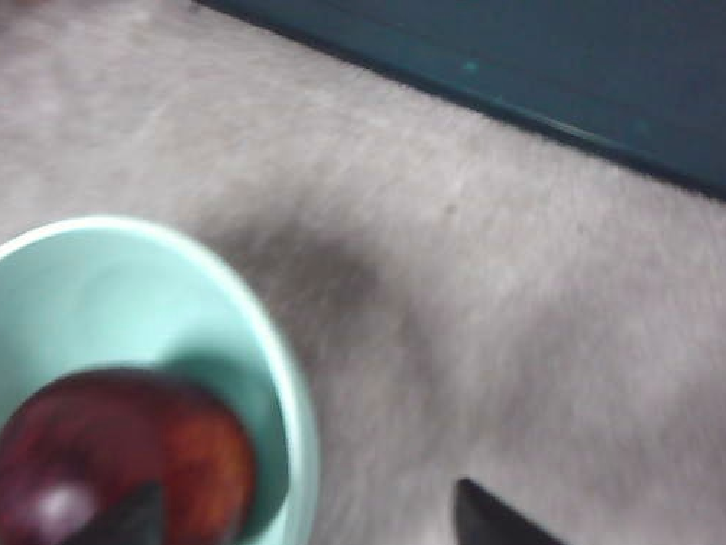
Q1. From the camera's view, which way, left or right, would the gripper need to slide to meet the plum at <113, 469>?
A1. left

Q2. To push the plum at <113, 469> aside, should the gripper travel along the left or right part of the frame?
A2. left

